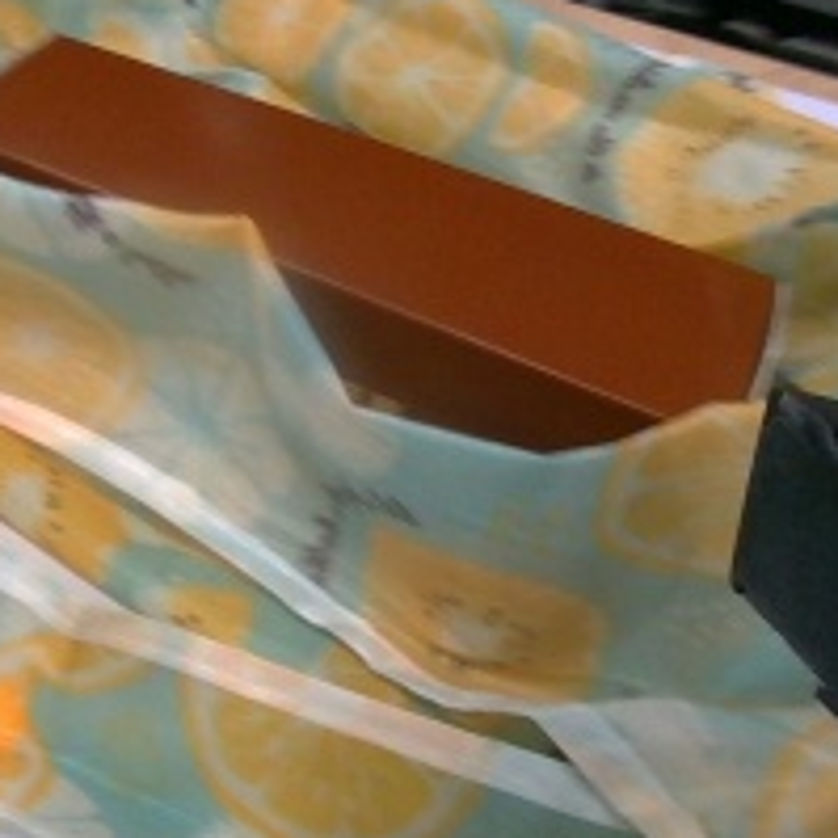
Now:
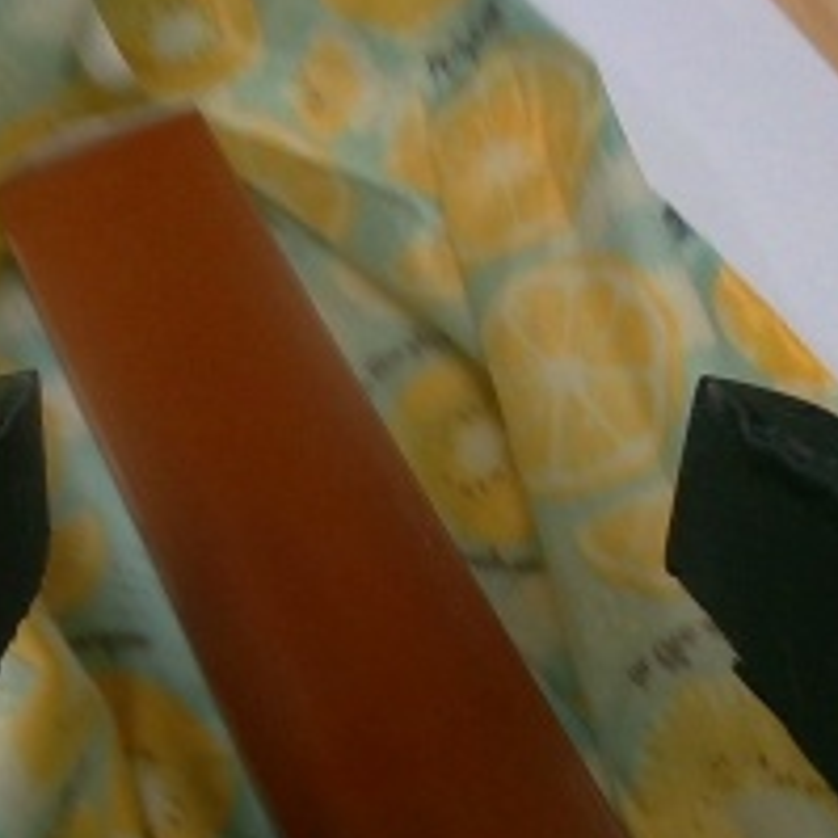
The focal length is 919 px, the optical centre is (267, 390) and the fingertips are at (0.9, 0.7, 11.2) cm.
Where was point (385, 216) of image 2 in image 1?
[223, 87]
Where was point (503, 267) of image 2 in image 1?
[329, 57]
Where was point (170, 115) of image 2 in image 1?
[45, 41]
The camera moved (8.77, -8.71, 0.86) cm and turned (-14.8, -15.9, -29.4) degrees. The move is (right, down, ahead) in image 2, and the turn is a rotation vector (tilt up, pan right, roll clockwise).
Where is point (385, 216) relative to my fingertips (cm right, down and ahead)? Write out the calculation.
Same point in image 1: (223, 87)
Lens distortion: small
Corrected for the turn = (223, 87) rotated by (14.8, 15.9, 29.4) degrees = (738, -130)
Disparity in x = 738 - 385 = 353 px
Pixels from centre = 738 - 267 = 471 px
Depth = (focal length * move right - pixels from centre * move ahead) / disparity = (919 * 8.77 - 471 * 0.86) / 353 = (8059.63 - 405.06) / 353 = 7654.57 / 353 = 21.7 cm
Right of the camera = (x - centre x) * depth / focal length = (385 - 267) * 21.7 / 919 = 2.8 cm
Down from the camera = (y - centre y) * depth / focal length = (216 - 390) * 21.7 / 919 = -4.1 cm
From the fingertips = (right, down, depth) - fingertips = (2.8, -4.1, 21.7) - (0.9, 0.7, 11.2) = (1.9, -4.8, 10.5) cm
Between the fingers? no
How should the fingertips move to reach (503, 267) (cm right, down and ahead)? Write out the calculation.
Same point in image 1: (329, 57)
Lens distortion: small
Corrected for the turn = (329, 57) rotated by (14.8, 15.9, 29.4) degrees = (884, -115)
Disparity in y = -115 - 267 = -382 px
Pixels from centre = -115 - 390 = -505 px
Depth = (focal length * move down - pixels from centre * move ahead) / disparity = (919 * (-8.71) - (-505) * 0.86) / (-382) = (-8004.49 - (-434.3)) / (-382) = -7570.19 / (-382) = 19.8 cm
Right of the camera = (x - centre x) * depth / focal length = (503 - 267) * 19.8 / 919 = 5.1 cm
Down from the camera = (y - centre y) * depth / focal length = (267 - 390) * 19.8 / 919 = -2.7 cm
From the fingertips = (right, down, depth) - fingertips = (5.1, -2.7, 19.8) - (0.9, 0.7, 11.2) = (4.2, -3.4, 8.6) cm
Between the fingers? no
